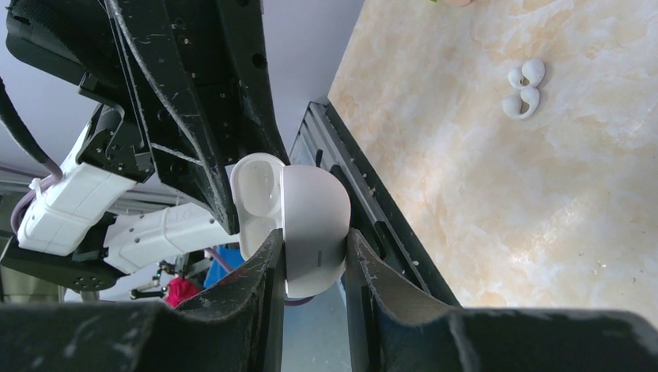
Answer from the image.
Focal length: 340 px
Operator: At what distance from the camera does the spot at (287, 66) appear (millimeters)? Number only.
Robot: 653
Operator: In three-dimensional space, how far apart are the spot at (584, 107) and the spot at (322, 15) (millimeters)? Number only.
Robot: 487
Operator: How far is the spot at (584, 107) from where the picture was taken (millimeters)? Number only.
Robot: 237
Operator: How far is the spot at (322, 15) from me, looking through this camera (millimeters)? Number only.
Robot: 609
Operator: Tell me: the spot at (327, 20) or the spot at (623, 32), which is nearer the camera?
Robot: spot at (623, 32)
